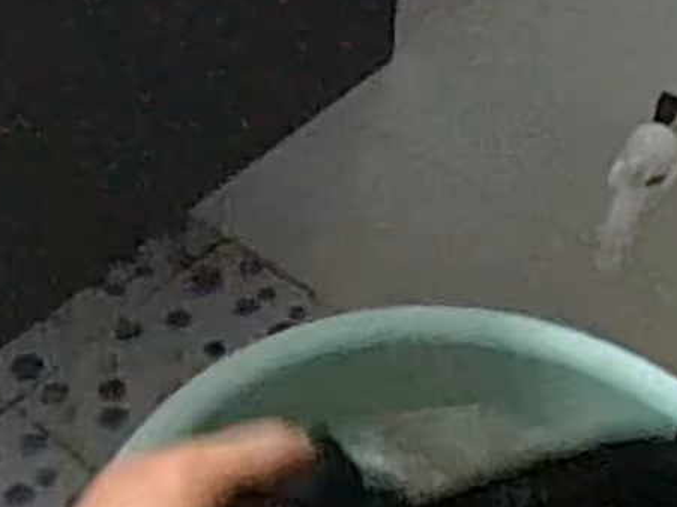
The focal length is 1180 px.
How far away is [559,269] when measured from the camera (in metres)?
0.907

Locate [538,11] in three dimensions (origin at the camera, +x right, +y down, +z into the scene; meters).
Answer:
(0.141, -0.172, 0.840)

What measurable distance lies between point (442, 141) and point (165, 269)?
353 mm

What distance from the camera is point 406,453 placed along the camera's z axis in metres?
0.612

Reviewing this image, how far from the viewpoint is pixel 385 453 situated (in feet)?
2.006

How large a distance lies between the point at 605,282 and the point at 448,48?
212mm

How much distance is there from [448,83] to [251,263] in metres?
0.354

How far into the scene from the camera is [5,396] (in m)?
1.067

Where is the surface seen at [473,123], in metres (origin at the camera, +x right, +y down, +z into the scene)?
(0.103, -0.099, 0.903)

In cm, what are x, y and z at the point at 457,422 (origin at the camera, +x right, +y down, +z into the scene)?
(6.4, 9.2, 64.1)

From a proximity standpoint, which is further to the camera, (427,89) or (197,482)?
(427,89)

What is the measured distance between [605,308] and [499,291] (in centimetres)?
8.7

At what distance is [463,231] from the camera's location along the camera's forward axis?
941 millimetres

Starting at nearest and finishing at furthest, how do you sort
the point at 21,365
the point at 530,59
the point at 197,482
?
the point at 197,482, the point at 530,59, the point at 21,365

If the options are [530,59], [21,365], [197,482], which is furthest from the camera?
[21,365]

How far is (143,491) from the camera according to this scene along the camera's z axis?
391mm

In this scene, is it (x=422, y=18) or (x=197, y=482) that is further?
(x=422, y=18)

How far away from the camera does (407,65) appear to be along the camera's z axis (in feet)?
2.992

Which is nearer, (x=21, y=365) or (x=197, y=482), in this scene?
(x=197, y=482)

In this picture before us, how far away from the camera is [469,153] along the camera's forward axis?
916 millimetres

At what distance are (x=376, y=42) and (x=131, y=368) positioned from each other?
0.400 metres

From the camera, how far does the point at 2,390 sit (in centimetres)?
107.0

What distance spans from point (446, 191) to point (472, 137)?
0.052 m
